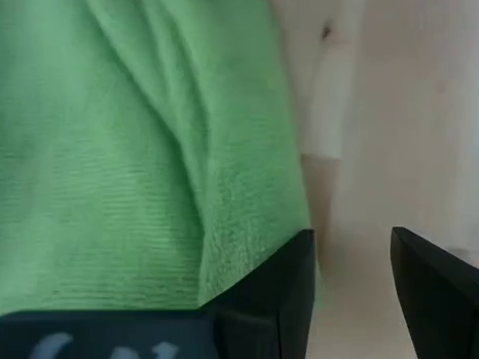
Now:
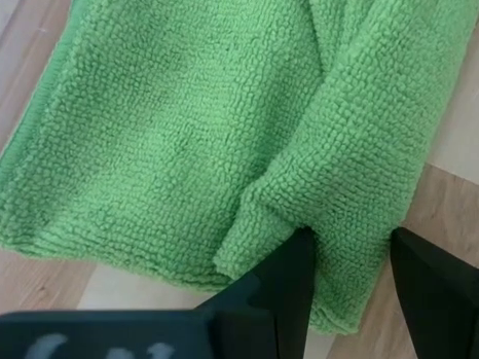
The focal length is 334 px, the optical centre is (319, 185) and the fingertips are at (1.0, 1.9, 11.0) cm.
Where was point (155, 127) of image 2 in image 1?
[36, 211]
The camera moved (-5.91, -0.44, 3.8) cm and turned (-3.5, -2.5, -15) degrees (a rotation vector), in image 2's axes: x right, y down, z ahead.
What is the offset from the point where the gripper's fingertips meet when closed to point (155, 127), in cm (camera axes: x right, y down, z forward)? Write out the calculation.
In image 1: (36, 211)
Lens distortion: small
With the camera's turn undone = (36, 211) rotated by (3.5, 2.5, 15) degrees = (64, 120)
Parallax in x = 64 - 155 = -91 px
Pixels from centre = 64 - 319 = -255 px
Depth = (focal length * move right - pixels from centre * move ahead) / parallax = (334 * (-5.91) - (-255) * 3.8) / (-91) = (-1973.94 - (-969)) / (-91) = -1004.94 / (-91) = 11.0 cm
Right of the camera = (x - centre x) * depth / focal length = (155 - 319) * 11.0 / 334 = -5.4 cm
Down from the camera = (y - centre y) * depth / focal length = (127 - 185) * 11.0 / 334 = -1.9 cm
Offset = (right, down, depth) - fingertips = (-5.4, -1.9, 11.0) - (1.0, 1.9, 11.0) = (-6.4, -3.8, 0.0) cm
Between the fingers? no
